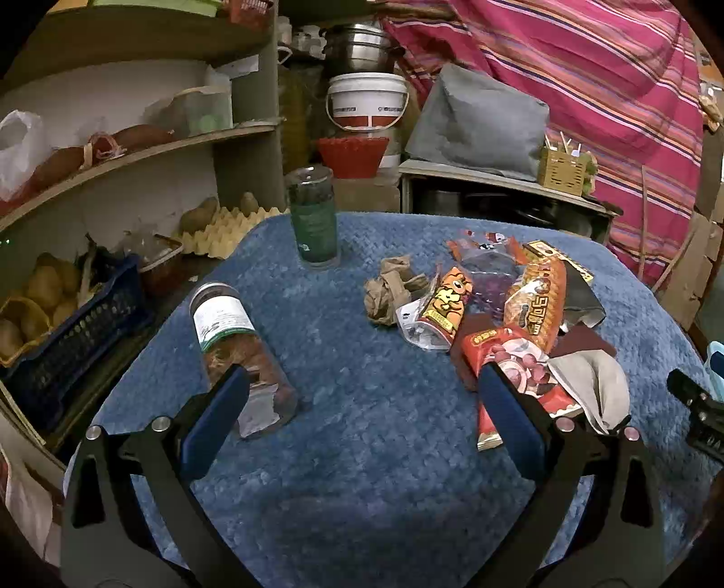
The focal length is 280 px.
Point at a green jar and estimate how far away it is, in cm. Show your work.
Position in the image: (315, 222)
Edges: (290, 218), (335, 213)
Span in the image = sqrt((335 - 290)^2 + (218 - 213)^2) = 45 px
True span ≈ 5.3 cm
Depth = focal length * true span / span in the image = 280 * 5.3 / 45 = 33.0 cm
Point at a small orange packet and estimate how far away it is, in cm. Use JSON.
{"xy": [445, 303], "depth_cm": 24.9}
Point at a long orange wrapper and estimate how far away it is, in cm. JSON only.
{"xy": [536, 298], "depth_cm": 24.4}
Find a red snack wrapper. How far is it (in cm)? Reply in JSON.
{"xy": [511, 361], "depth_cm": 18.5}
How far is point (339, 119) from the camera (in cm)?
88.7
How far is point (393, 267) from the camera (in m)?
0.282
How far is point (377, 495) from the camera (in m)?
0.134
